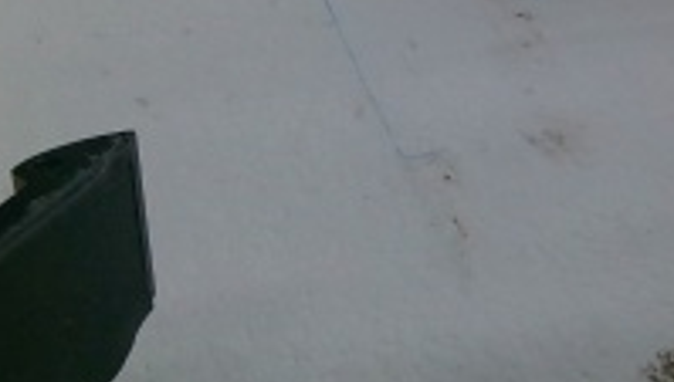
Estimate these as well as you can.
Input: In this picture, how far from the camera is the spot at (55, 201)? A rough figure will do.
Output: Roughly 0.08 metres from the viewpoint.
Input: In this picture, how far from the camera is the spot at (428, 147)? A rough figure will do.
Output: Roughly 0.20 metres from the viewpoint.
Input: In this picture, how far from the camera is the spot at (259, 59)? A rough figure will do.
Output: Roughly 0.22 metres from the viewpoint.
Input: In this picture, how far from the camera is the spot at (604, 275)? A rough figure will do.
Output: Roughly 0.17 metres from the viewpoint.
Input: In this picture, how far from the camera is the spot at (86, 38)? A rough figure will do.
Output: Roughly 0.22 metres from the viewpoint.
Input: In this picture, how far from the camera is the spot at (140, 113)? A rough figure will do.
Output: Roughly 0.20 metres from the viewpoint.
